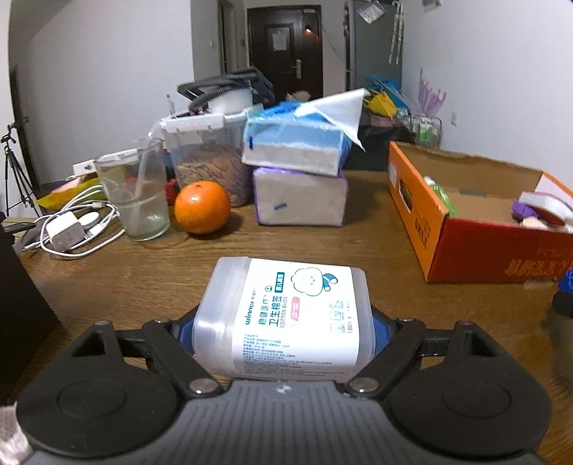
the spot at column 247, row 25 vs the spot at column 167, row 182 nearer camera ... the spot at column 167, row 182
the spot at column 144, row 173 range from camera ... 0.3 m
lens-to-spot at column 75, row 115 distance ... 2.2 m
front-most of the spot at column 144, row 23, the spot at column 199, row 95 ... the spot at column 199, row 95
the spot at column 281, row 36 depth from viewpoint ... 3.6 m
